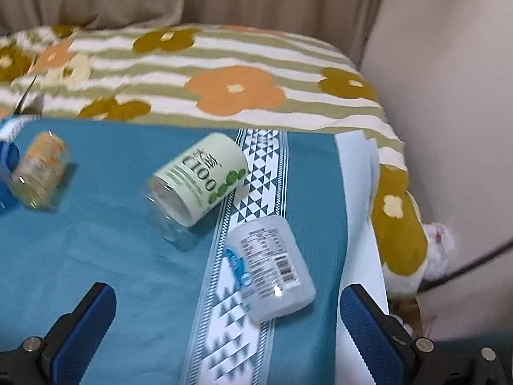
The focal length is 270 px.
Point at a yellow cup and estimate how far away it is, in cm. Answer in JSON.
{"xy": [41, 170], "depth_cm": 25.7}
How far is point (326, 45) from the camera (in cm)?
101.9
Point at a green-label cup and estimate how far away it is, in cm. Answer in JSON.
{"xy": [199, 179], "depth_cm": 24.1}
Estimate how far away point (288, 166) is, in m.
0.331
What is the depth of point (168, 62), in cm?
81.6
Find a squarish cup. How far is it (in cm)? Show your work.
Position in the image: (269, 267)
Endpoints: (236, 280), (301, 254)
Size in pixels = sqrt((301 - 236)^2 + (280 - 254)^2) = 70 px
Actual size ≈ 5.5 cm
Distance = focal length * actual size / size in pixels = 270 * 5.5 / 70 = 21.2 cm
